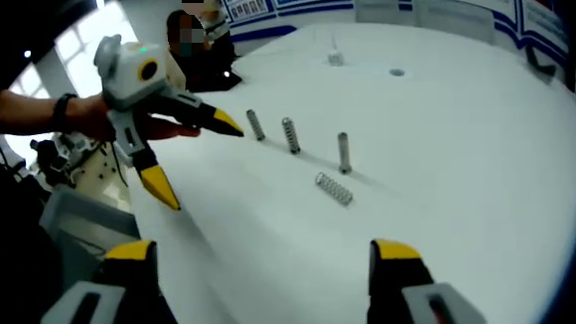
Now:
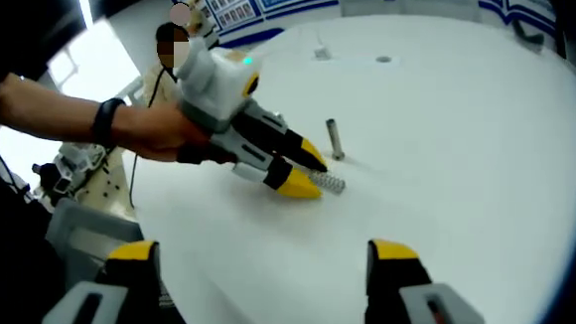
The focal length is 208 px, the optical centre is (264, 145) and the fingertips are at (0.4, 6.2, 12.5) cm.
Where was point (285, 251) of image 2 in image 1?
[286, 256]
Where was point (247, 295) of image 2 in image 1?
[244, 300]
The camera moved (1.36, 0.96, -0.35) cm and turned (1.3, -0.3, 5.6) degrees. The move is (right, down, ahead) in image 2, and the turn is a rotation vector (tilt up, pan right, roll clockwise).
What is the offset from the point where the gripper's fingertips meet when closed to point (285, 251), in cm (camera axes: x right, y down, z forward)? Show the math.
In image 1: (286, 256)
Lens distortion: too large to triangulate
Depth by eye ≈ 19.1 cm
Right of the camera ≈ 2.1 cm
Down from the camera ≈ 10.7 cm
Offset = (right, down, depth) - fingertips = (2.1, 10.7, 19.1) - (0.4, 6.2, 12.5) = (1.7, 4.5, 6.6) cm
Would closing now pinch that exact spot? no
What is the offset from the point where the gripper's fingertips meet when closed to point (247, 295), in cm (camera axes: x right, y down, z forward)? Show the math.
In image 1: (244, 300)
Lens distortion: too large to triangulate
Depth by eye ≈ 16.6 cm
Right of the camera ≈ -1.7 cm
Down from the camera ≈ 14.7 cm
Offset = (right, down, depth) - fingertips = (-1.7, 14.7, 16.6) - (0.4, 6.2, 12.5) = (-2.1, 8.5, 4.1) cm
Would closing now pinch that exact spot? no
